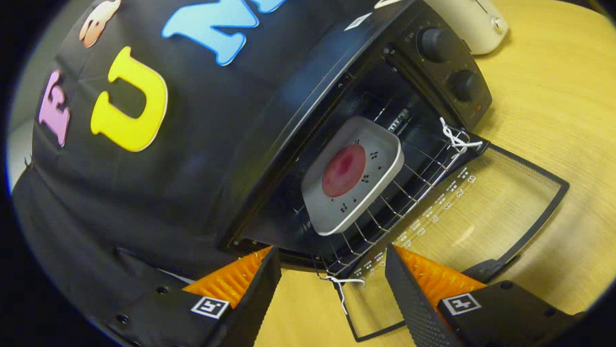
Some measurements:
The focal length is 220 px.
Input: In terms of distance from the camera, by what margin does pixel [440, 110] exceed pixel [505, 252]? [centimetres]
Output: About 5.6 cm.
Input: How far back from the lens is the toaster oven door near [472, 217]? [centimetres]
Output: About 17.3 cm.
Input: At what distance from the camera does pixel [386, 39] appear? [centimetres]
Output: About 13.3 cm.
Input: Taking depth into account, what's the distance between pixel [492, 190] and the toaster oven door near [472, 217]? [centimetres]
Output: About 3.8 cm.
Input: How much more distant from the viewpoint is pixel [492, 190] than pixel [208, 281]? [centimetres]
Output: About 7.2 cm.
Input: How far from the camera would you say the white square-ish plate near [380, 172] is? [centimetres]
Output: About 21.1 cm.
